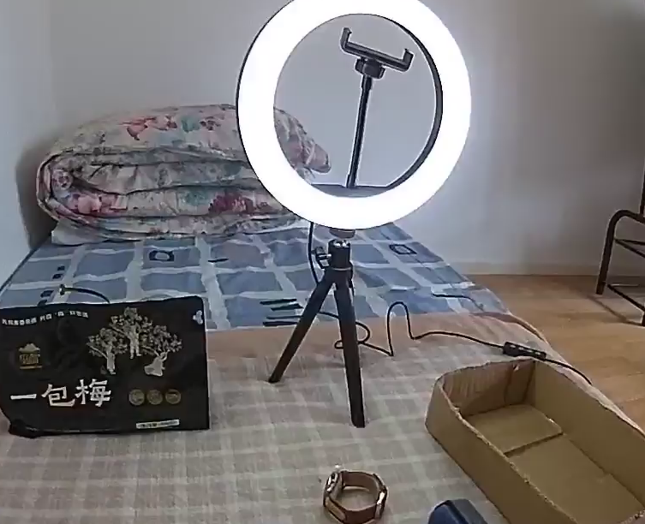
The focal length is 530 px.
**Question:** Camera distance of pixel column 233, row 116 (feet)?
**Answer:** 4.2 feet

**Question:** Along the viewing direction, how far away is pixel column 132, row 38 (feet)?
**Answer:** 5.2 feet

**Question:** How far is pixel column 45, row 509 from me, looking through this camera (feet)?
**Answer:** 1.3 feet

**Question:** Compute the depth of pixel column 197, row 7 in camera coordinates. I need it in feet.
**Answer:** 5.3 feet

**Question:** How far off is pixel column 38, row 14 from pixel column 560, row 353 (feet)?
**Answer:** 6.3 feet

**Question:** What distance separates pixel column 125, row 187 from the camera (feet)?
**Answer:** 4.1 feet

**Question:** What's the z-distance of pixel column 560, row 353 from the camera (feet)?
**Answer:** 5.0 feet

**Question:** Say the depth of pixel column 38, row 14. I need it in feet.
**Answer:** 4.4 feet

